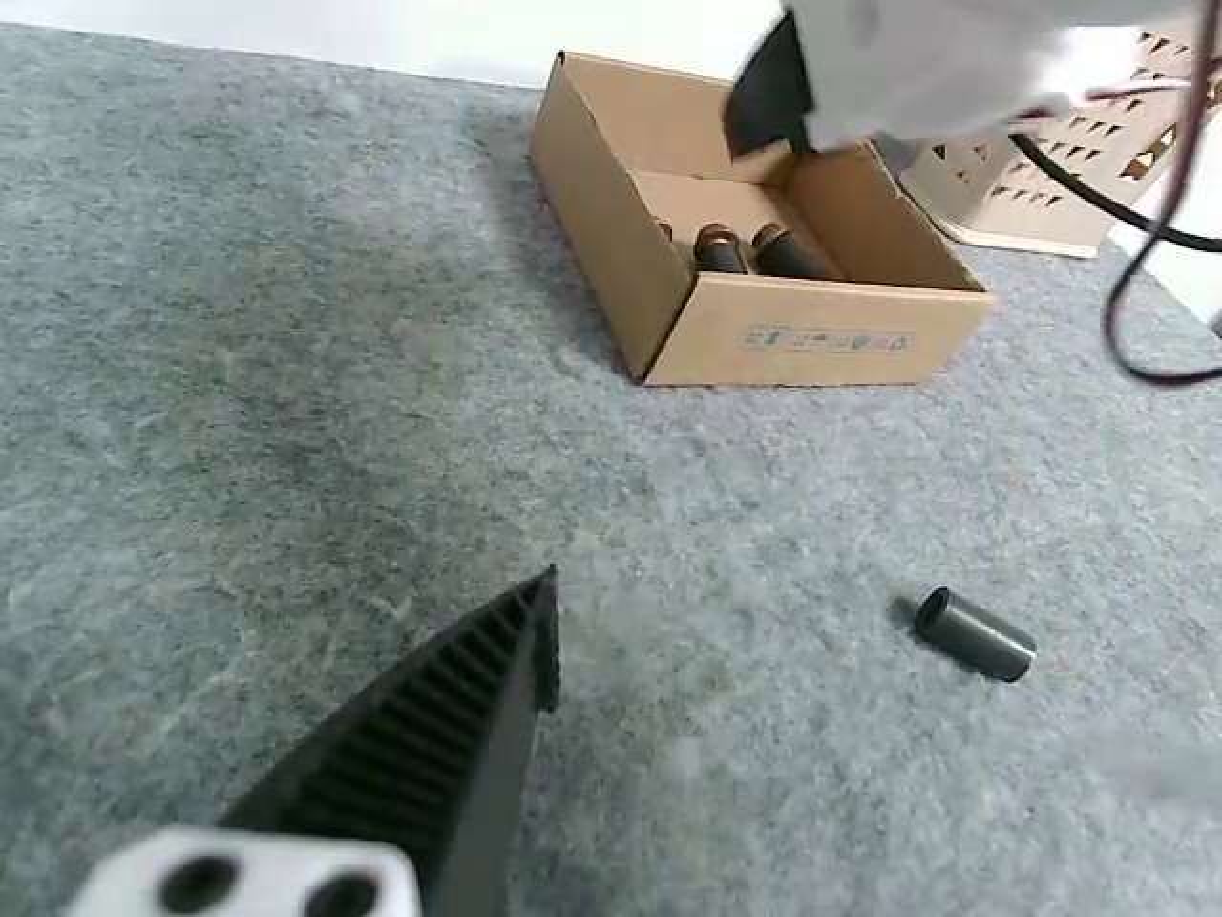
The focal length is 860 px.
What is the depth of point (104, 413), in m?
0.235
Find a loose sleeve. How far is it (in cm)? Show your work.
Pixel: (974, 637)
Edges: (960, 661), (988, 611)
Size in the image = √((988 − 960)² + (661 − 611)²) = 57 px
Physical size ≈ 1.9 cm
Distance from the camera = focal length × physical size ÷ size in the image = 860 × 1.9 ÷ 57 = 28.7 cm
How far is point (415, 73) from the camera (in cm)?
41.3
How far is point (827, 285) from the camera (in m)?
0.313
